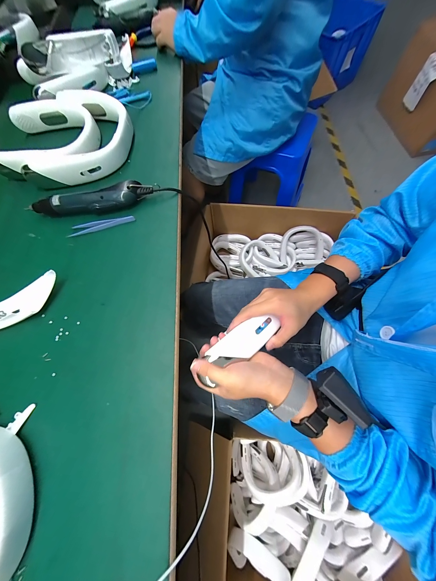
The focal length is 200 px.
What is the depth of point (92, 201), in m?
0.361
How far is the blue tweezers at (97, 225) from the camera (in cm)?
37.7
